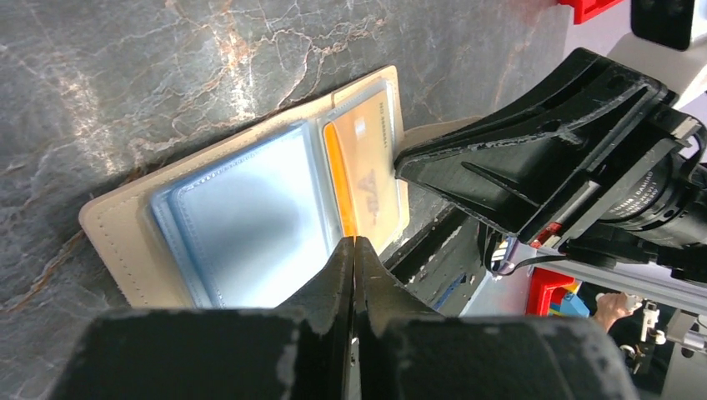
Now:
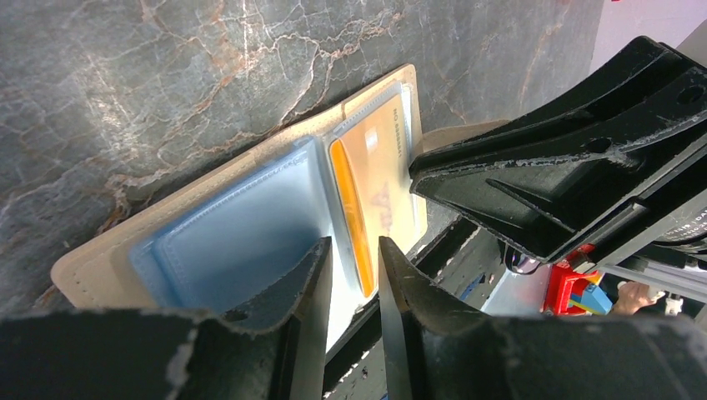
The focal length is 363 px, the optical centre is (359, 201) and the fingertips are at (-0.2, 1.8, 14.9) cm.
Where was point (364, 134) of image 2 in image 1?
[354, 122]
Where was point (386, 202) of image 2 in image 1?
[372, 188]
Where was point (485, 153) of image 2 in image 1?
[459, 140]
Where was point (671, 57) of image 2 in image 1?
[603, 62]
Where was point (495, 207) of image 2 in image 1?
[470, 189]
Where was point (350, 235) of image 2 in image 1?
[340, 213]
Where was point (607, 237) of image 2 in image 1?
[570, 215]
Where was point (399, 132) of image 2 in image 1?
[385, 125]
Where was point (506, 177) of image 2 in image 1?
[478, 160]
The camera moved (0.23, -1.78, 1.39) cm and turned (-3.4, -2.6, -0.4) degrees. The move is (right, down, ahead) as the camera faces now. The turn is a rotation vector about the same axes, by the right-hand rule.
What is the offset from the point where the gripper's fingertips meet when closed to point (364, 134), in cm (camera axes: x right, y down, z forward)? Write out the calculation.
Same point in image 1: (354, 122)
Lens distortion: small
Corrected for the turn = (354, 122) rotated by (3.4, 2.6, 0.4) degrees = (371, 99)
Parallax in y = 99 - 134 = -35 px
Pixels from centre = 99 - 201 = -102 px
Depth = (focal length * move down - pixels from centre * move ahead) / parallax = (363 * (-1.78) - (-102) * 1.39) / (-35) = (-646.14 - (-141.78)) / (-35) = -504.36 / (-35) = 14.4 cm
Right of the camera = (x - centre x) * depth / focal length = (364 - 359) * 14.4 / 363 = 0.2 cm
Down from the camera = (y - centre y) * depth / focal length = (134 - 201) * 14.4 / 363 = -2.7 cm
From the fingertips = (right, down, depth) - fingertips = (0.2, -2.7, 14.4) - (-0.2, 1.8, 14.9) = (0.4, -4.5, -0.5) cm
If I closed now, would that point be between the fingertips? no
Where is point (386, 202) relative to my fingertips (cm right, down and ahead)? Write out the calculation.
Same point in image 1: (372, 188)
Lens distortion: small
Corrected for the turn = (372, 188) rotated by (3.4, 2.6, 0.4) degrees = (389, 166)
Parallax in y = 166 - 202 = -36 px
Pixels from centre = 166 - 201 = -35 px
Depth = (focal length * move down - pixels from centre * move ahead) / parallax = (363 * (-1.78) - (-35) * 1.39) / (-36) = (-646.14 - (-48.65)) / (-36) = -597.49 / (-36) = 16.6 cm
Right of the camera = (x - centre x) * depth / focal length = (386 - 359) * 16.6 / 363 = 1.2 cm
Down from the camera = (y - centre y) * depth / focal length = (202 - 201) * 16.6 / 363 = 0.0 cm
From the fingertips = (right, down, depth) - fingertips = (1.2, 0.0, 16.6) - (-0.2, 1.8, 14.9) = (1.4, -1.8, 1.7) cm
If I closed now, would that point be between the fingertips? no
